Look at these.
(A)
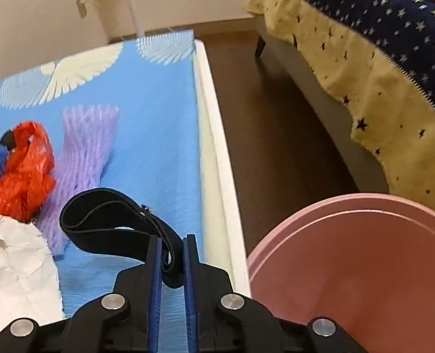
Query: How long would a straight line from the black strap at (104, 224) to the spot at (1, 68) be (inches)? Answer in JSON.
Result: {"result_in": 26.4}
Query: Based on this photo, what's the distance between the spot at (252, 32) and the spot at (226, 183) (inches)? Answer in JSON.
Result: {"result_in": 56.2}
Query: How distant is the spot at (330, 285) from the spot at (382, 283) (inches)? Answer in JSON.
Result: {"result_in": 2.5}
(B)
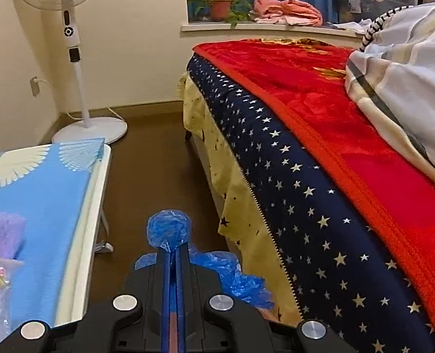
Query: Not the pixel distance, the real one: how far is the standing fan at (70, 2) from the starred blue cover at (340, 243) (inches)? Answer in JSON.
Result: {"result_in": 53.8}
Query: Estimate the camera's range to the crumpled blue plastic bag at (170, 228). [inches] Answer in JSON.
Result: {"result_in": 4.9}
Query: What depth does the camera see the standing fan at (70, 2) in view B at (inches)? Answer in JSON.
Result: {"result_in": 40.6}
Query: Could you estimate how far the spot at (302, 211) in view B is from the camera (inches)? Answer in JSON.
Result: {"result_in": 11.3}
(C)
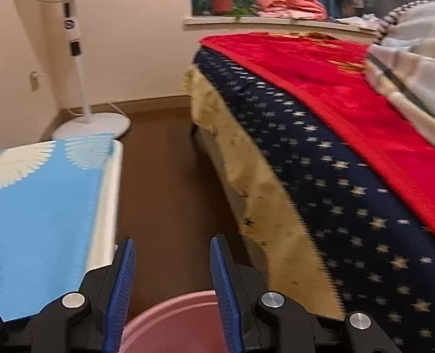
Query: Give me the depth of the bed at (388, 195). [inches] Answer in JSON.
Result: {"result_in": 9.1}
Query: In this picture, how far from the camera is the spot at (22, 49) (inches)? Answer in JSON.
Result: {"result_in": 38.6}
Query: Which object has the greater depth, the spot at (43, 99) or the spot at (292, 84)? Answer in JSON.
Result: {"result": "spot at (43, 99)"}
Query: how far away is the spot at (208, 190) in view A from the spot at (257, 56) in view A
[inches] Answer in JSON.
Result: {"result_in": 44.3}
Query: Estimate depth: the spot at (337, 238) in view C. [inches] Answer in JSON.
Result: {"result_in": 10.9}
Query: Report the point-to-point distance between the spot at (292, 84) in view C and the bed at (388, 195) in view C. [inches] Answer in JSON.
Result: {"result_in": 10.9}
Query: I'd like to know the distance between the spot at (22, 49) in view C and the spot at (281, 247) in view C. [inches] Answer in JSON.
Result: {"result_in": 49.4}
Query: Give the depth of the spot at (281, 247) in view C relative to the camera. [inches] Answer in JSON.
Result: {"result_in": 15.7}
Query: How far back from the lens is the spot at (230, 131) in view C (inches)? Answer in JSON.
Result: {"result_in": 25.4}
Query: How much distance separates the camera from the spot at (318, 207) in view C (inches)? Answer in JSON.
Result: {"result_in": 12.2}
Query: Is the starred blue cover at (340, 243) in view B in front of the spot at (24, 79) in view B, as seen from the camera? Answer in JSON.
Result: {"result": true}
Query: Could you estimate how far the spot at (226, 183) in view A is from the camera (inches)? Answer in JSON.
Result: {"result_in": 9.0}
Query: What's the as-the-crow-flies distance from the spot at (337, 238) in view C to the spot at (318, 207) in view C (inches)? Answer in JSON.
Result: {"result_in": 1.8}
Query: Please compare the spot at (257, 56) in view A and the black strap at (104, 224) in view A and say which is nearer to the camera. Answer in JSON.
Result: {"result": "black strap at (104, 224) in view A"}
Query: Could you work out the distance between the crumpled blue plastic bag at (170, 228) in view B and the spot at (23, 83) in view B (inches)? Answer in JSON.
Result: {"result_in": 50.7}
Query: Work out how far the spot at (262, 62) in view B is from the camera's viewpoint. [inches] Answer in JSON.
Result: {"result_in": 27.0}
